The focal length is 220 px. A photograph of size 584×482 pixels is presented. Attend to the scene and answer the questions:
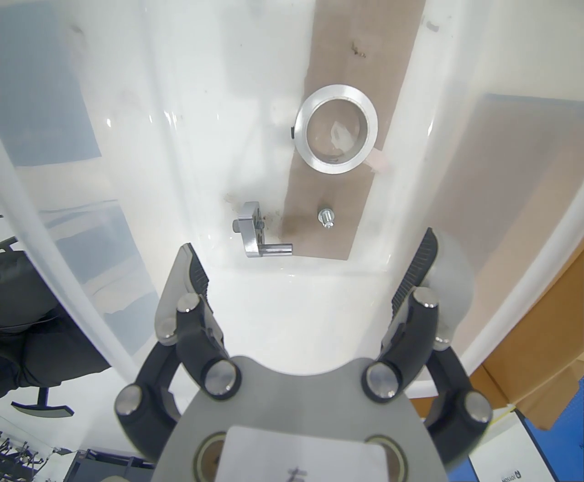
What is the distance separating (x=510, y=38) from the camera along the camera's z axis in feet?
0.38

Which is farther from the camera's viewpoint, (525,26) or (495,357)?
(495,357)

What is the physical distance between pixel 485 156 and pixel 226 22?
0.548ft

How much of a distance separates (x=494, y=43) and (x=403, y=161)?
0.08m

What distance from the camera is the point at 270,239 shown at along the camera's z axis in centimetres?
18.0

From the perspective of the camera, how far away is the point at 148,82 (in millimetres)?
117

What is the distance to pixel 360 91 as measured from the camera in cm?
11.9

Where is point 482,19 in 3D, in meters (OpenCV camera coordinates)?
(0.099, -0.117, 0.110)

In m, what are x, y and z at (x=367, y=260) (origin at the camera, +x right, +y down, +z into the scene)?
(0.061, 0.026, 0.199)

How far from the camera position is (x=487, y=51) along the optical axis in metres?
0.12

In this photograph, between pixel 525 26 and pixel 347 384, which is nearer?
pixel 347 384

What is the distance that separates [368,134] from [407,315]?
0.338 ft

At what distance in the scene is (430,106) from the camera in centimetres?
13.4

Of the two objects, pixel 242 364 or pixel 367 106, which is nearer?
pixel 242 364

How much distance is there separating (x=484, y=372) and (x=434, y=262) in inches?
14.07

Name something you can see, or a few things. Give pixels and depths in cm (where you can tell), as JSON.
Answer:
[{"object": "brown strip", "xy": [365, 42], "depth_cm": 11.5}, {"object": "small metal bracket", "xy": [252, 233], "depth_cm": 14.9}, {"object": "metal ring", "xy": [336, 93]}, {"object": "bolt", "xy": [325, 215], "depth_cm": 16.3}]

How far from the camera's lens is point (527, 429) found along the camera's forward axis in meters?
2.27

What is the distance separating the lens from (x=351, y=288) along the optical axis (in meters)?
0.22
